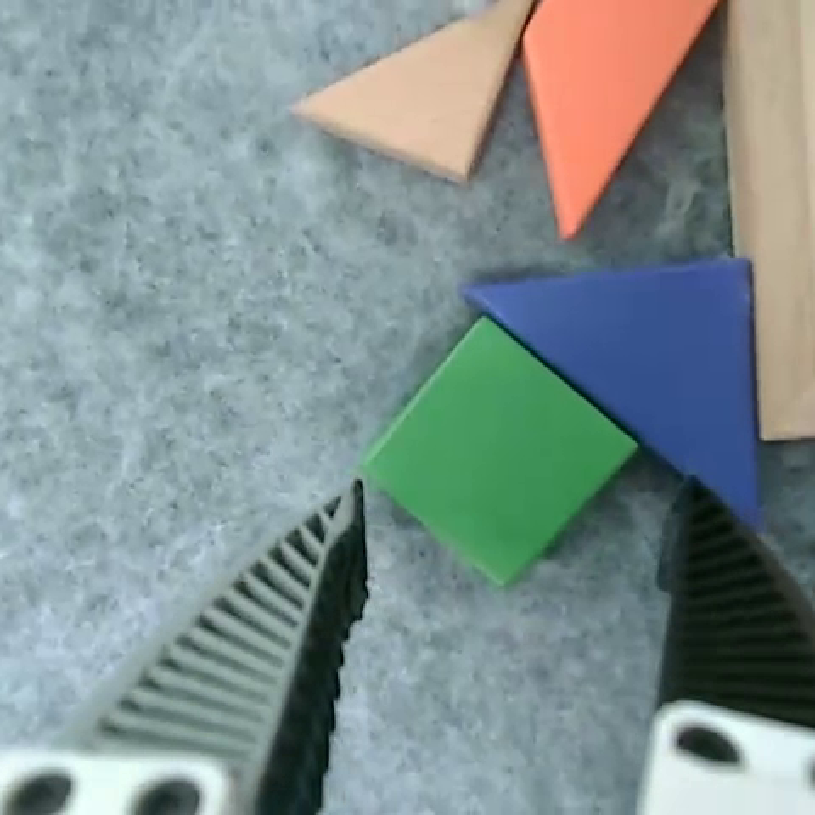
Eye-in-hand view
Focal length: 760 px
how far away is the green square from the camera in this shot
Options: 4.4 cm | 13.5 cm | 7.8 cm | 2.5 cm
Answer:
13.5 cm
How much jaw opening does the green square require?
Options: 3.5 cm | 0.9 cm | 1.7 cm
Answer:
3.5 cm
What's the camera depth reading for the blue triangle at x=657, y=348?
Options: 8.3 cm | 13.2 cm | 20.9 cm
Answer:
13.2 cm
